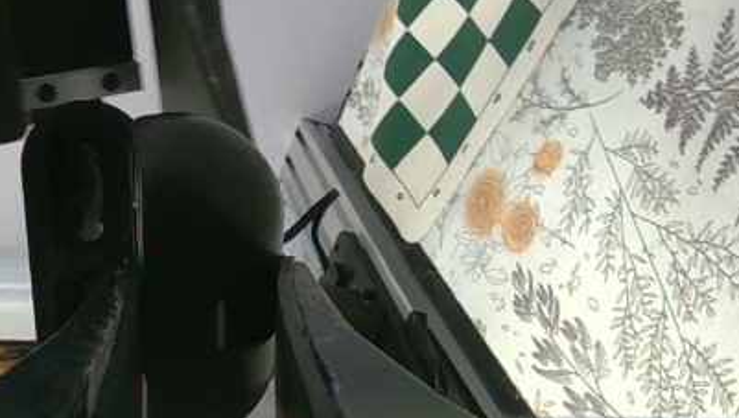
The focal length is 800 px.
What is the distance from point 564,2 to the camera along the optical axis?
18.06 inches

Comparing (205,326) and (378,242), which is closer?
(205,326)

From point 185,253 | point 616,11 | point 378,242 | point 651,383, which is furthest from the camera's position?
point 378,242

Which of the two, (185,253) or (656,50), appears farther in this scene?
(656,50)

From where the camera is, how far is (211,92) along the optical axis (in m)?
0.178

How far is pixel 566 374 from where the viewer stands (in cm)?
39.3

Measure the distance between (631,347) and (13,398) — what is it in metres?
0.322

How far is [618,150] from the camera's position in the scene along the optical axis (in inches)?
15.68

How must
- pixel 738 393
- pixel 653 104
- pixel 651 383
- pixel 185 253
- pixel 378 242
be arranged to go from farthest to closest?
pixel 378 242 → pixel 653 104 → pixel 651 383 → pixel 738 393 → pixel 185 253

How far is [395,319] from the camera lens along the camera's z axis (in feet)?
1.759

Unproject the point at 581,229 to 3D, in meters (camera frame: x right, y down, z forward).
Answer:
(0.098, 0.009, 0.408)

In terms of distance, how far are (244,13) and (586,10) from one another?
0.385m

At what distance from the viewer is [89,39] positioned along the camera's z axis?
0.756 ft

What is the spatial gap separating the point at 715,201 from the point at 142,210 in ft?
0.912

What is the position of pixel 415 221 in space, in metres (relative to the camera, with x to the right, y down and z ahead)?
(0.028, 0.008, 0.547)

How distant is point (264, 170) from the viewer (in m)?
0.133

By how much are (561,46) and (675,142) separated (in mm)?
108

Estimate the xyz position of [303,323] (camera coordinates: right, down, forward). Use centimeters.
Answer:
(-0.9, 1.5, 10.7)

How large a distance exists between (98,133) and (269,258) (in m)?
0.043

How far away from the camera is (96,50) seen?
23.2 cm

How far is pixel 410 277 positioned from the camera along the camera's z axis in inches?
21.27

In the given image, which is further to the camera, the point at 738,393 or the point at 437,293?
the point at 437,293

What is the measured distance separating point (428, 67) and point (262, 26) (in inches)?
9.75
